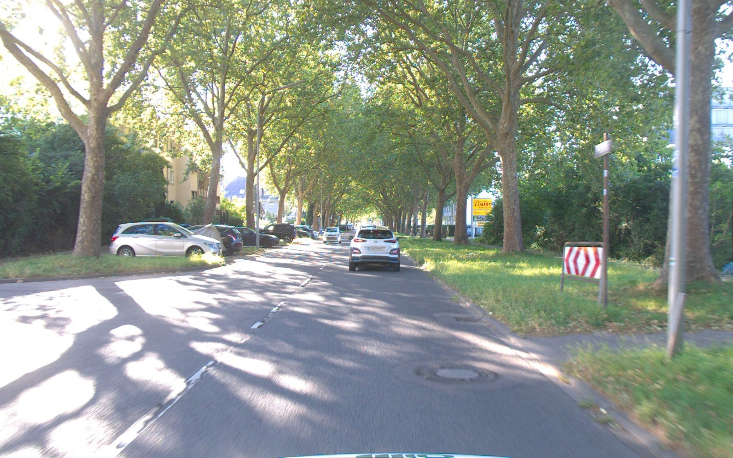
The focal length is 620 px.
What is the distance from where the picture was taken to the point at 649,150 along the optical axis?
13762 millimetres

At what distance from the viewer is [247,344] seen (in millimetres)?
8220

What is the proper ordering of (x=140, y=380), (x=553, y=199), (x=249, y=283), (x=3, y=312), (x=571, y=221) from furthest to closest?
(x=553, y=199), (x=571, y=221), (x=249, y=283), (x=3, y=312), (x=140, y=380)

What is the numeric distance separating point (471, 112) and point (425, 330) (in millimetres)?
21976

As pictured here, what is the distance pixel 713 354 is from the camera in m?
6.86

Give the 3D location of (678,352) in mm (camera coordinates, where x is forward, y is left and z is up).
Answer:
(6171, -3063, -1217)

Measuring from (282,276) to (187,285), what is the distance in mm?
3799

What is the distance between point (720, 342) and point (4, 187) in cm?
2193

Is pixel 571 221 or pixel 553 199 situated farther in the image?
pixel 553 199

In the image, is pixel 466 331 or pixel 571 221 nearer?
pixel 466 331

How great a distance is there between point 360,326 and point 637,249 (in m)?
19.8

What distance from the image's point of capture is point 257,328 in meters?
9.44

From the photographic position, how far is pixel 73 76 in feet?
71.7

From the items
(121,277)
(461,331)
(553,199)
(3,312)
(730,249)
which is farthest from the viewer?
(553,199)

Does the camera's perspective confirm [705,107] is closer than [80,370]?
No

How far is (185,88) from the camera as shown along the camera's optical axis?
3270cm

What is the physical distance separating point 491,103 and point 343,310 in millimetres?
22156

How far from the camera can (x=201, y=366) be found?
6852mm

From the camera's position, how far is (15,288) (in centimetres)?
1482

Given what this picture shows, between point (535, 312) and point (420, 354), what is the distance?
339 cm

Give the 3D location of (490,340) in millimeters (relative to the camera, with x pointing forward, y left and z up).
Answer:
(8862, -1698, -1583)

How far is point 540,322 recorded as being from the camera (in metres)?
9.58

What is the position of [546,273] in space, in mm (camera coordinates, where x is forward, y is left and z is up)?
(17626, -4971, -1307)
